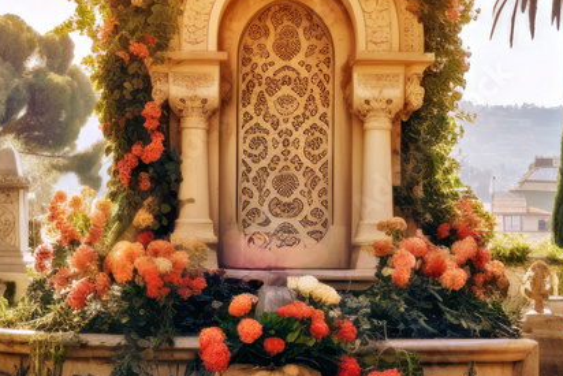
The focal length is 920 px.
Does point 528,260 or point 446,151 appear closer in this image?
point 446,151

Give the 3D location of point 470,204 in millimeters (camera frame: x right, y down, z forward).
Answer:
(1756, 151, 8499)

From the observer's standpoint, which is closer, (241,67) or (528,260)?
(241,67)

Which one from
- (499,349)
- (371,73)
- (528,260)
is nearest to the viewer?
(499,349)

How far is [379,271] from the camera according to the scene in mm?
7311

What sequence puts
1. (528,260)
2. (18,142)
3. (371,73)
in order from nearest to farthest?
(371,73) < (528,260) < (18,142)

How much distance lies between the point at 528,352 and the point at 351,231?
2.09 metres

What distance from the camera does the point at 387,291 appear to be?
6.94 m

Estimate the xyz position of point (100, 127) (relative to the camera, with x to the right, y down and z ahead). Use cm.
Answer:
(-173, -58, 876)

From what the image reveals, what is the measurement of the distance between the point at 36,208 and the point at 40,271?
32105 millimetres

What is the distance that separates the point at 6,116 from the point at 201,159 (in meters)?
33.3

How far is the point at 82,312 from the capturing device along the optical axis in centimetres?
660

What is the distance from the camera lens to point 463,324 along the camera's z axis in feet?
22.2

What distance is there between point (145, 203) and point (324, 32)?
230 cm

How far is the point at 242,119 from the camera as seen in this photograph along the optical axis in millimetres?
8448

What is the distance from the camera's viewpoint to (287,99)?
8.50 metres

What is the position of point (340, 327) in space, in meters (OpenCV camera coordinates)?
(0.37, 0.86, 5.63)

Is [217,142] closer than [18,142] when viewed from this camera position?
Yes

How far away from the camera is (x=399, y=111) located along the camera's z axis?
8.18 m

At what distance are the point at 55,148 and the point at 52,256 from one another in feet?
115

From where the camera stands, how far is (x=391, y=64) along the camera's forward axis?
26.3 ft

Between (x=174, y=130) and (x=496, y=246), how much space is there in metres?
10.3

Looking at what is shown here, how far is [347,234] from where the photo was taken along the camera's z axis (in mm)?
8341
